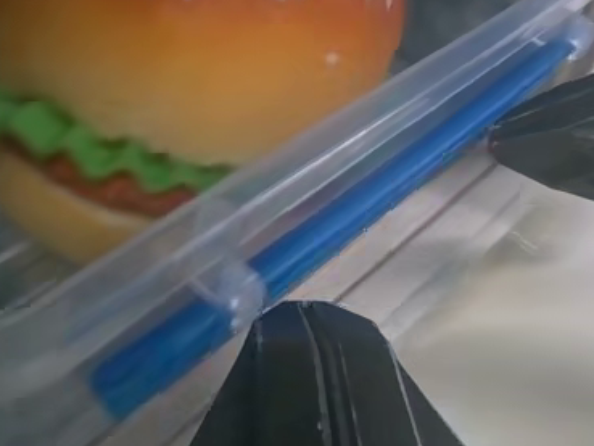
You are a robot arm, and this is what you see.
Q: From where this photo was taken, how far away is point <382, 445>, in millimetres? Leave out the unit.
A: 63
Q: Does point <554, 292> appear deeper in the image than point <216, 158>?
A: yes
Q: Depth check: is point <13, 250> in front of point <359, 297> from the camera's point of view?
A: yes
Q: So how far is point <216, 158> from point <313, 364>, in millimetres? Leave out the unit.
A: 68
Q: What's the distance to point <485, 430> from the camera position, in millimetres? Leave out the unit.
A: 179
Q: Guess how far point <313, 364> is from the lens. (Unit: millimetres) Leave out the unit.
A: 73
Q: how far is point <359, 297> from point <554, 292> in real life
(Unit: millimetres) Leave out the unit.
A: 73
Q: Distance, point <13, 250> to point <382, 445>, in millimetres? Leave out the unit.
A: 126
